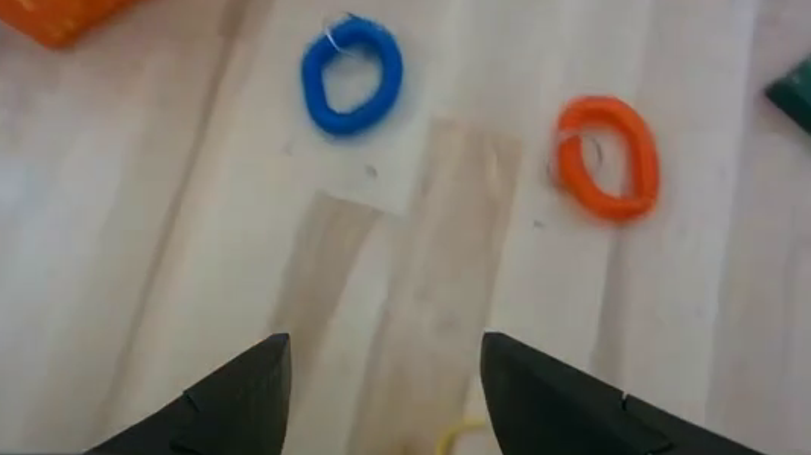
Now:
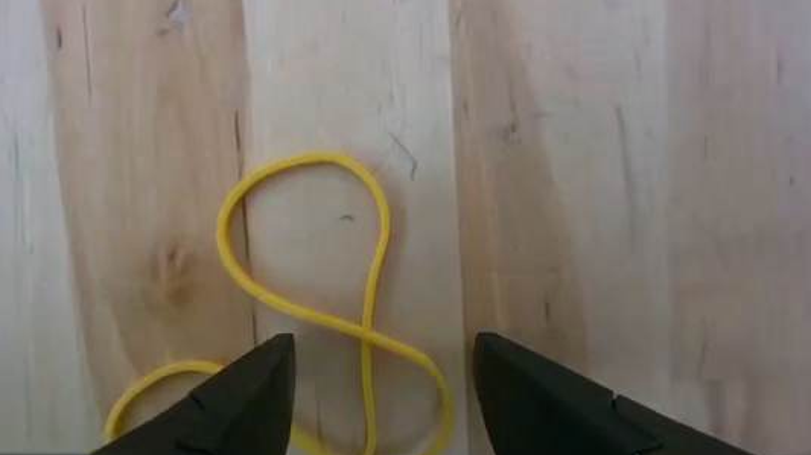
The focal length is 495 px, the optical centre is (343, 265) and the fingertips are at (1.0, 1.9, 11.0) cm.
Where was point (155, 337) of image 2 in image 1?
out of view
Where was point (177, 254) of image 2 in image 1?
[409, 447]
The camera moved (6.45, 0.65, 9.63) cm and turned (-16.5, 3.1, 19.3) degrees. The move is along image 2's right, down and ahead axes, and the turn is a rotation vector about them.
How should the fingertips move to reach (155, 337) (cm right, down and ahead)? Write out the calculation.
In image 1: out of view, so can't triangulate
Estimated depth ≈ 10.9 cm
Right of the camera = (x - centre x) · depth / focal length = (155 - 343) · 10.9 / 495 = -4.1 cm
Down from the camera = (y - centre y) · depth / focal length = (337 - 265) · 10.9 / 495 = 1.6 cm
From the fingertips = (right, down, depth) - fingertips = (-4.1, 1.6, 10.9) - (1.0, 1.9, 11.0) = (-5.1, -0.3, -0.1) cm
Would closing now pinch that exact spot? no
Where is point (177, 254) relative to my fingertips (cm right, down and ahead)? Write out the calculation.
In image 1: (409, 447)
Lens distortion: small
With the camera's turn undone = (409, 447) rotated by (16.5, -3.1, -19.3) degrees = (409, 273)
Parallax in x = 409 - 177 = 232 px
Pixels from centre = 409 - 343 = 66 px
Depth = (focal length · move right - pixels from centre · move ahead) / parallax = (495 · 6.45 - 66 · 9.63) / 232 = (3192.75 - 635.58) / 232 = 2557.17 / 232 = 11.0 cm
Right of the camera = (x - centre x) · depth / focal length = (177 - 343) · 11.0 / 495 = -3.7 cm
Down from the camera = (y - centre y) · depth / focal length = (254 - 265) · 11.0 / 495 = -0.2 cm
From the fingertips = (right, down, depth) - fingertips = (-3.7, -0.2, 11.0) - (1.0, 1.9, 11.0) = (-4.7, -2.1, 0.0) cm
Would closing now pinch that exact spot? no
